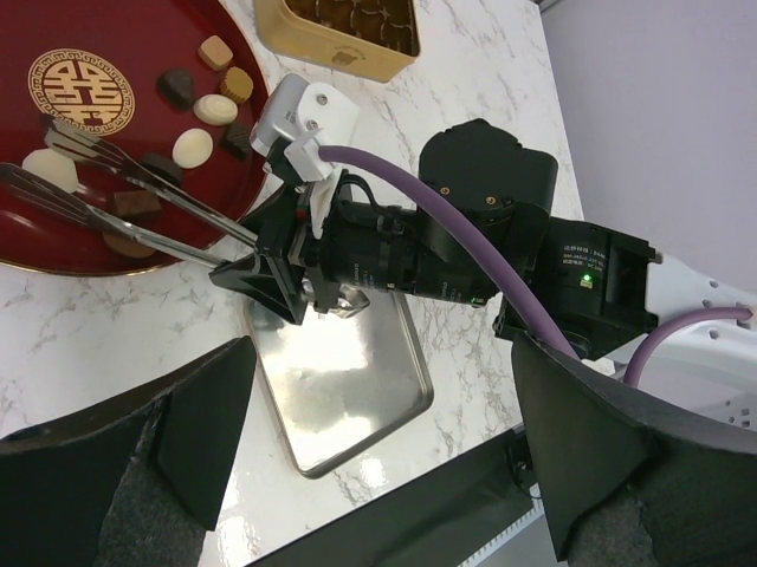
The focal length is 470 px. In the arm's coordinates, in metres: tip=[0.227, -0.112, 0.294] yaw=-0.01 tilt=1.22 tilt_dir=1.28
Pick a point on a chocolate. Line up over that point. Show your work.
Chocolate: at (174, 83)
Where the gripper would land: (167, 376)
Error right in the picture ≈ -0.026 m
Error up in the picture ≈ 0.243 m
Picture right, in the arm's axes = (cos(yaw), sin(yaw)) = (cos(-0.01), sin(-0.01)) = (1.000, -0.010)
Picture up, in the arm's axes = (-sin(yaw), cos(yaw)) = (0.010, 1.000)
Move = error right · picture right + error up · picture up = -0.026 · (1.000, -0.010) + 0.243 · (0.010, 1.000) = (-0.024, 0.243) m
New position = tip + move = (0.227, -0.112) + (-0.024, 0.243) = (0.203, 0.131) m
Length of the move = √((-0.024)² + 0.243²) = 0.244 m
Lined up before moving (within 0.02 m)? 0.244 ≥ 0.02, so no
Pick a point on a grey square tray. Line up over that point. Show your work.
Grey square tray: at (348, 380)
Where the gripper would land: (167, 376)
Error right in the picture ≈ 0.175 m
Error up in the picture ≈ 0.001 m
Picture right, in the arm's axes = (cos(yaw), sin(yaw)) = (cos(-0.01), sin(-0.01)) = (1.000, -0.010)
Picture up, in the arm's axes = (-sin(yaw), cos(yaw)) = (0.010, 1.000)
Move = error right · picture right + error up · picture up = 0.175 · (1.000, -0.010) + 0.001 · (0.010, 1.000) = (0.175, -0.001) m
New position = tip + move = (0.227, -0.112) + (0.175, -0.001) = (0.402, -0.113) m
Length of the move = √(0.175² + (-0.001)²) = 0.175 m
Lined up before moving (within 0.02 m)? 0.175 ≥ 0.02, so no
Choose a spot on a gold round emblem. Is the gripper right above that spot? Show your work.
Gold round emblem: at (77, 88)
Where the gripper would land: (167, 376)
Error right in the picture ≈ -0.092 m
Error up in the picture ≈ 0.218 m
Picture right, in the arm's axes = (cos(yaw), sin(yaw)) = (cos(-0.01), sin(-0.01)) = (1.000, -0.010)
Picture up, in the arm's axes = (-sin(yaw), cos(yaw)) = (0.010, 1.000)
Move = error right · picture right + error up · picture up = -0.092 · (1.000, -0.010) + 0.218 · (0.010, 1.000) = (-0.090, 0.219) m
New position = tip + move = (0.227, -0.112) + (-0.090, 0.219) = (0.137, 0.107) m
Length of the move = √((-0.090)² + 0.219²) = 0.237 m
Lined up (within 0.02 m)? 0.237 ≥ 0.02, so no
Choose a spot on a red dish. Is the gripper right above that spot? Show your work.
Red dish: at (111, 41)
Where the gripper would land: (167, 376)
Error right in the picture ≈ -0.076 m
Error up in the picture ≈ 0.269 m
Picture right, in the arm's axes = (cos(yaw), sin(yaw)) = (cos(-0.01), sin(-0.01)) = (1.000, -0.010)
Picture up, in the arm's axes = (-sin(yaw), cos(yaw)) = (0.010, 1.000)
Move = error right · picture right + error up · picture up = -0.076 · (1.000, -0.010) + 0.269 · (0.010, 1.000) = (-0.073, 0.270) m
New position = tip + move = (0.227, -0.112) + (-0.073, 0.270) = (0.154, 0.158) m
Length of the move = √((-0.073)² + 0.270²) = 0.280 m
Lined up (within 0.02 m)? 0.280 ≥ 0.02, so no
